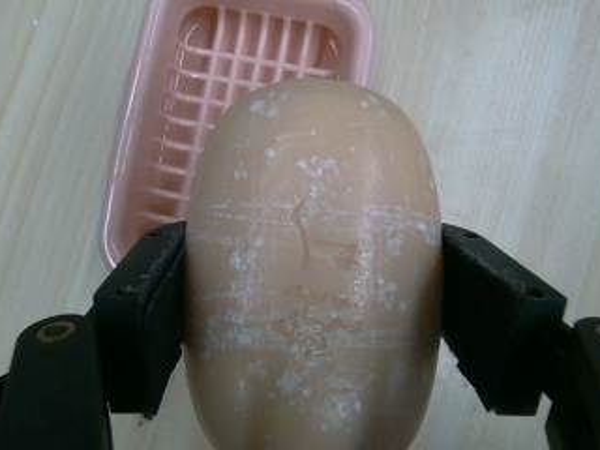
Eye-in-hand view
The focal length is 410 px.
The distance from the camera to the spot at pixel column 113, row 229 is 0.143 metres.
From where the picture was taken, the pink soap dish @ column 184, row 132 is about 0.161 metres away.
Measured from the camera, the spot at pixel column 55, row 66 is 0.173 metres away.
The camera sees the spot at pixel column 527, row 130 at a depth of 0.180 metres.
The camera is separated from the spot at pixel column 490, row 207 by 0.178 metres.
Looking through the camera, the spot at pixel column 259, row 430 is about 0.073 metres away.
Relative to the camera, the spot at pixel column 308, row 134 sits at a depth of 0.078 metres.
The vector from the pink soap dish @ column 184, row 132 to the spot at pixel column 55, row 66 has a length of 0.072 metres.
